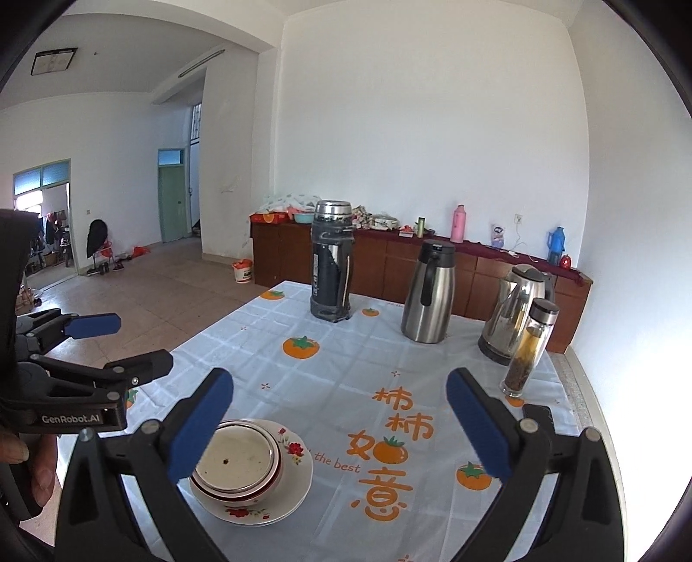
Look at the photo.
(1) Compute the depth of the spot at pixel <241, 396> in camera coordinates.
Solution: 0.46 m.
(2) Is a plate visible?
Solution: Yes.
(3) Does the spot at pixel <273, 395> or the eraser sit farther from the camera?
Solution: Not found.
